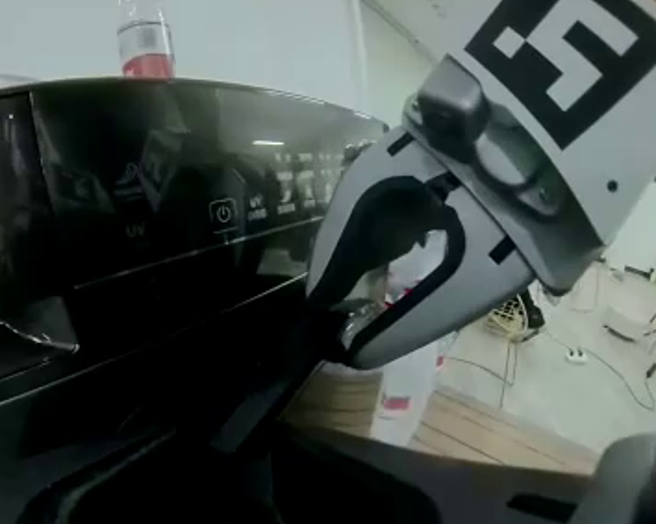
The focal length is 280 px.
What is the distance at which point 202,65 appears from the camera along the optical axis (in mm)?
854

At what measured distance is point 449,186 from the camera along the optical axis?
0.12 meters

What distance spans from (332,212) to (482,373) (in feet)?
6.44

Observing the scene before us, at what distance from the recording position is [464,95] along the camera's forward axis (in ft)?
0.29

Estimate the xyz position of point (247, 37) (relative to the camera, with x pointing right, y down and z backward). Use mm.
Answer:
(-266, -955, -990)

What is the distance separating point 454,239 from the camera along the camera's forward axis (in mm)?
115

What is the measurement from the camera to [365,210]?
0.15m

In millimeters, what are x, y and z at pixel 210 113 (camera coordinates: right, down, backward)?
(-60, -85, -139)

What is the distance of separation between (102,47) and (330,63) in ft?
4.05

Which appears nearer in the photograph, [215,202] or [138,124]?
[138,124]

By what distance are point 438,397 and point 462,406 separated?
0.12m

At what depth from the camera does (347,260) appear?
15.8cm

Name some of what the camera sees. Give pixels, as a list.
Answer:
- bottle (139, 24)

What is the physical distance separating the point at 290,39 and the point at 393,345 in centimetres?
155.1

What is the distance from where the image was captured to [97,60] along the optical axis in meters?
0.55

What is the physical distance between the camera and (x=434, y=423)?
3.751 ft

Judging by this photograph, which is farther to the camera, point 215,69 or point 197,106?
point 215,69

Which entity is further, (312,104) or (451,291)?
(312,104)
